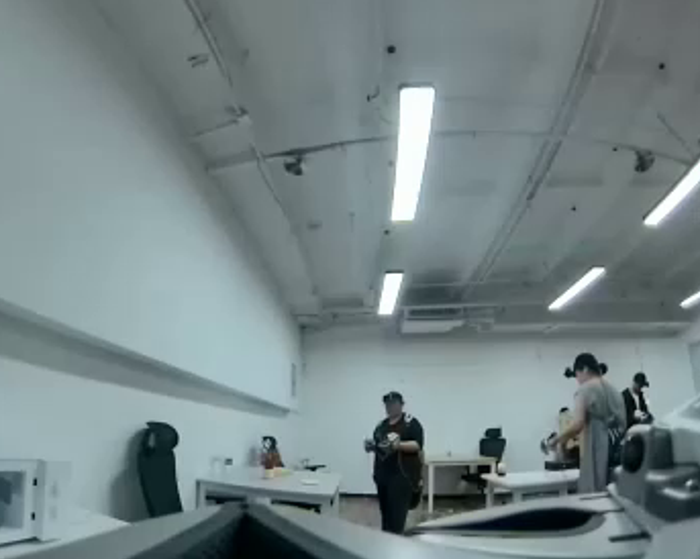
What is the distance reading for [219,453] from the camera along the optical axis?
202.8cm

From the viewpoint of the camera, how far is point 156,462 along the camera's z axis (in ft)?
3.650

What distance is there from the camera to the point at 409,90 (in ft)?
5.576

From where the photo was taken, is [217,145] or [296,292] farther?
[296,292]

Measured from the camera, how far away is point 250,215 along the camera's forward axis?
275.2 centimetres

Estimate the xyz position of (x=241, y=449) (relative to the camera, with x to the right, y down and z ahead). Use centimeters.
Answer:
(-95.5, 159.8, 245.8)

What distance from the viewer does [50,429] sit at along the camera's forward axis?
2.214 feet

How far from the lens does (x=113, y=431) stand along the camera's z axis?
3.282 feet

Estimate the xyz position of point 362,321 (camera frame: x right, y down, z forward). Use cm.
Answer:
(22.0, 70.4, 535.8)

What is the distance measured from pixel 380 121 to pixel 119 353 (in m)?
2.242

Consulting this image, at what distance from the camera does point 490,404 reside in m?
4.799

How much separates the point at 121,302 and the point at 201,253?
2.878 ft

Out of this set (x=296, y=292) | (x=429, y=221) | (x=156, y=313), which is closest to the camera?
(x=156, y=313)

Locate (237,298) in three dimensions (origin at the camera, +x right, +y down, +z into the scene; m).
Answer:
(-0.928, 0.142, 2.469)

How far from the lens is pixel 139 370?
128.9 centimetres

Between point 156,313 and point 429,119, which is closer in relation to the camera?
point 156,313

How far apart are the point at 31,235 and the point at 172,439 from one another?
1.248 metres

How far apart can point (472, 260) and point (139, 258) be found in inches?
159.18

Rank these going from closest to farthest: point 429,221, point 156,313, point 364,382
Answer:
point 156,313
point 429,221
point 364,382

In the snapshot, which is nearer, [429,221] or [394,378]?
[429,221]

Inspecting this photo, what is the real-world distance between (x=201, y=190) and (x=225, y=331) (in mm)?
1052

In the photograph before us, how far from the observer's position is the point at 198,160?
2021 millimetres

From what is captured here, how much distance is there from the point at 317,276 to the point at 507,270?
8.929ft
